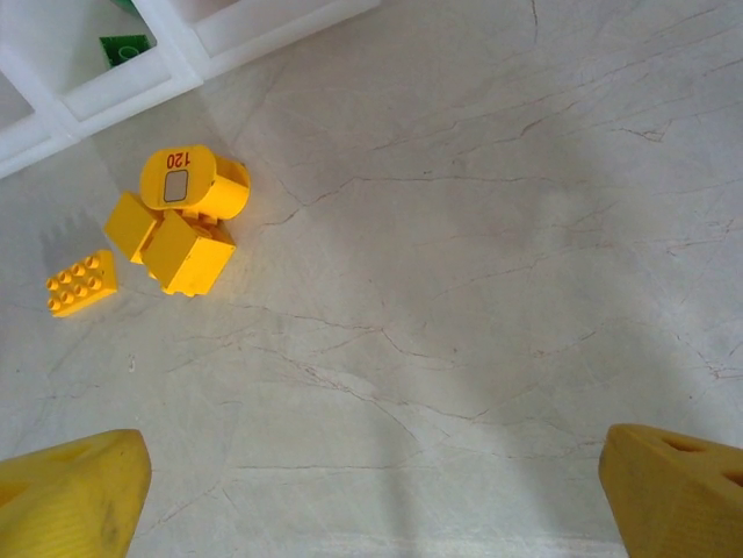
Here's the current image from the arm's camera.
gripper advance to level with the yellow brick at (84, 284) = 23 centimetres
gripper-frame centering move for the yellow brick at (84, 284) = Left: 21 centimetres and down: 8 centimetres
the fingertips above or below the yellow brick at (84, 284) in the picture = Below
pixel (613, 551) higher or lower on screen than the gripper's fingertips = Lower
